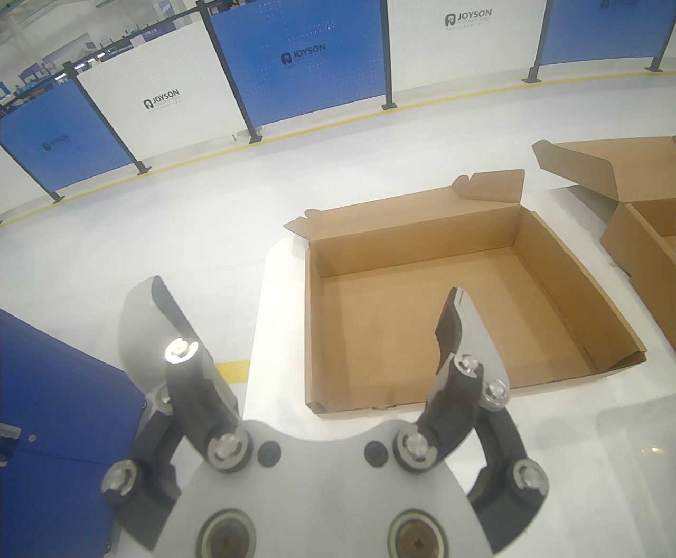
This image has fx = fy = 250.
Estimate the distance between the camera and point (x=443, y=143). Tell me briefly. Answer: Approximately 2.00 metres.
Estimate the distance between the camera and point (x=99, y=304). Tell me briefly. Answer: Approximately 1.65 metres.
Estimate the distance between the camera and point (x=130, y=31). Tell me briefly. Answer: Approximately 2.21 metres.
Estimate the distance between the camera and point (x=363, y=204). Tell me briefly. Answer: Approximately 0.58 metres.
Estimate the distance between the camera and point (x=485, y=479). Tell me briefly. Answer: Approximately 0.07 metres.
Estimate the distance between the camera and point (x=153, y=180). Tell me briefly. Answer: Approximately 2.81 metres.
